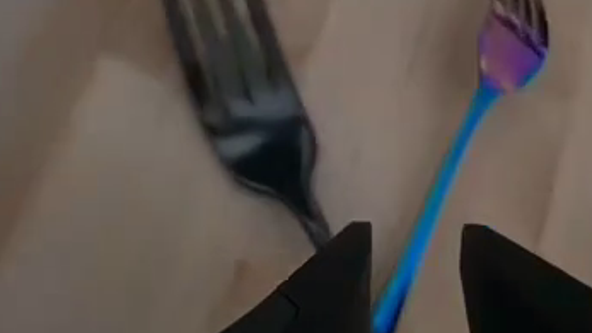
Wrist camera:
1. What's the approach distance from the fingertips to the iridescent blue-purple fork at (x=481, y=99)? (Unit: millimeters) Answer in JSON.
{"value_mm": 71}
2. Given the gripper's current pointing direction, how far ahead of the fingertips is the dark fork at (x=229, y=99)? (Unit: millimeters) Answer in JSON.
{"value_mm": 34}
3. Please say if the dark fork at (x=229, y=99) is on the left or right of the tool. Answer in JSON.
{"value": "left"}
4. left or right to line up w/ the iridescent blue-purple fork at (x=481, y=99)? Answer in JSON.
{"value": "right"}
